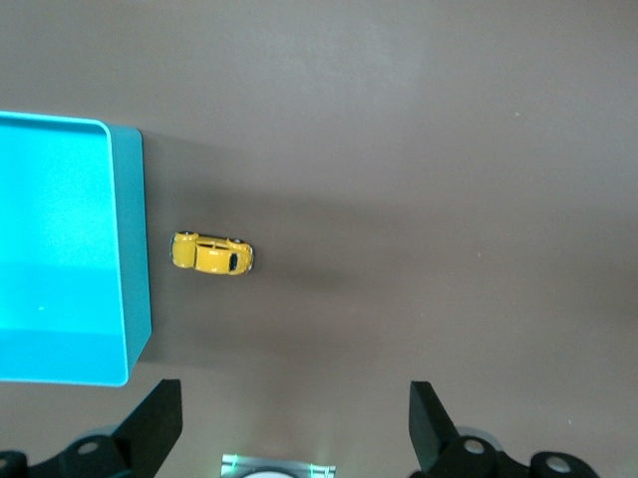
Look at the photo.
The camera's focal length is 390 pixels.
What's the distance to the car at pixel [211, 254] from the camera position? Tell me briefly.

From where the picture was taken, the car at pixel [211, 254] is about 50.5 centimetres away.

camera-to-pixel [253, 385] minus camera-to-pixel [402, 193]? Tell me briefly.

How much farther pixel [253, 385] is than pixel [402, 193] from the camera: 8.7 centimetres.

distance camera pixel [433, 412]
Tell me briefly.

Seen from the camera, pixel [433, 412] lies at a depth of 12.4 centimetres.

How far does pixel [296, 91] lie from the point of view of this shot? Tell me briefly.

In this image, the depth of pixel [296, 91] is roughly 47.9 centimetres.

